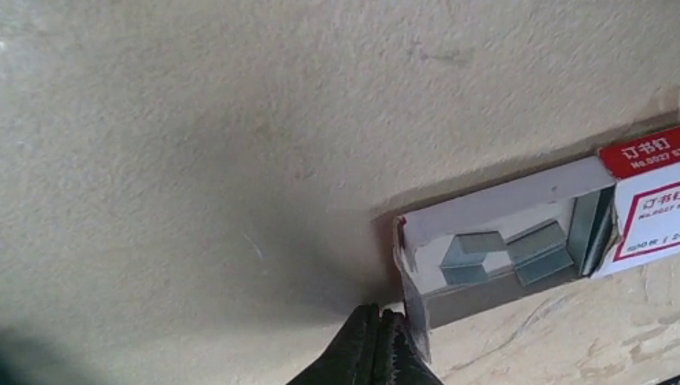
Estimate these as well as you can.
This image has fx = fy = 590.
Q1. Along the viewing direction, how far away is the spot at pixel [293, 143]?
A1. Approx. 106 mm.

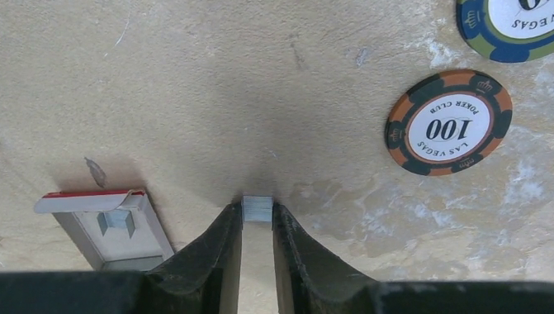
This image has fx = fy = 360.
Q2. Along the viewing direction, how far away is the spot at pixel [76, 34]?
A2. Approx. 108 mm.

